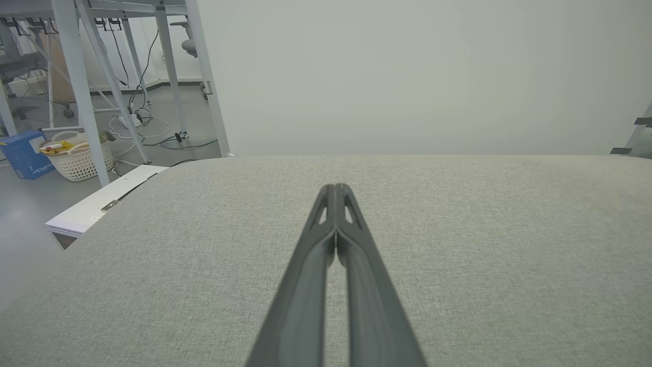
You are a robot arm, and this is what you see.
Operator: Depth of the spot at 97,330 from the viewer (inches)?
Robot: Around 8.0 inches.
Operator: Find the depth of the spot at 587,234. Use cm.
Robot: 27.6 centimetres, roughly.
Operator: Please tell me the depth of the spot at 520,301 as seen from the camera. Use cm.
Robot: The camera is 21.5 centimetres from the spot at 520,301.
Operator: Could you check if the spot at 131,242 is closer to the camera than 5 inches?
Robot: no
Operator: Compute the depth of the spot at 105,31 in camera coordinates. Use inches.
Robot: Maybe 77.9 inches.
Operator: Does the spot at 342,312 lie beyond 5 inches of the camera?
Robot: yes
